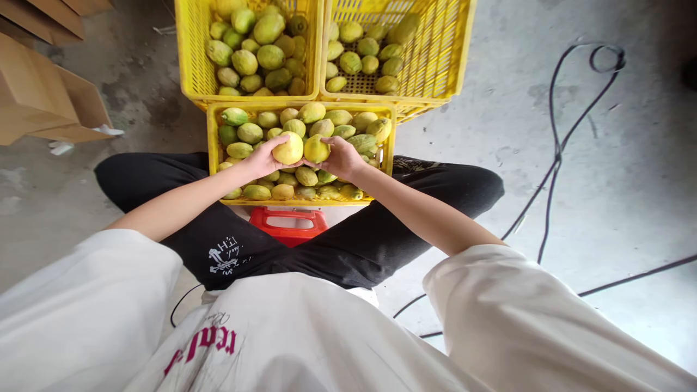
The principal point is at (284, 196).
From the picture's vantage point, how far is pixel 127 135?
694 mm

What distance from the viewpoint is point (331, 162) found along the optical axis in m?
0.345

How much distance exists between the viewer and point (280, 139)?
29.7 cm

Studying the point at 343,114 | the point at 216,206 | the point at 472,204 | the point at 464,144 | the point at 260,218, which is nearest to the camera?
the point at 472,204

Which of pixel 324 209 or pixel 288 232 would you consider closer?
pixel 288 232

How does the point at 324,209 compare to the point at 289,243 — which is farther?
the point at 324,209

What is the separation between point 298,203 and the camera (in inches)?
18.43

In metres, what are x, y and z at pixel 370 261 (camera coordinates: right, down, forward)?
(0.155, 0.155, 0.304)

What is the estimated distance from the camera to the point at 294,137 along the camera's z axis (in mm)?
312

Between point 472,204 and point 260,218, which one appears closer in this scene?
point 472,204

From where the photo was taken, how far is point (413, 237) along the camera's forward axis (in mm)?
279

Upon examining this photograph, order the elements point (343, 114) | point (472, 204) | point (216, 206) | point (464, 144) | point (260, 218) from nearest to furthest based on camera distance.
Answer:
point (472, 204)
point (216, 206)
point (343, 114)
point (260, 218)
point (464, 144)

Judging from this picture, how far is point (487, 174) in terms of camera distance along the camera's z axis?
0.248 meters

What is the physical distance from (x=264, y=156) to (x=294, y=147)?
61mm

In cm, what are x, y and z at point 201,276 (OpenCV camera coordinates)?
(-16.1, 20.5, 32.9)

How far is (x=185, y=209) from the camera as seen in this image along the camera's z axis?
0.237 m

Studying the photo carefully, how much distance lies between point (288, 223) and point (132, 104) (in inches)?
34.74

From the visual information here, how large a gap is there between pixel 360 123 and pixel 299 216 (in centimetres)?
42.2

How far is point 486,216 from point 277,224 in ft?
3.148

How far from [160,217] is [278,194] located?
30.1 cm

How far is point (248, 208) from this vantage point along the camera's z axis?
0.743m

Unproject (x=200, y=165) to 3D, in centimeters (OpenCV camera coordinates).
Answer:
(-23.5, -11.3, 46.9)

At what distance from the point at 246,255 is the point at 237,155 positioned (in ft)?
1.071
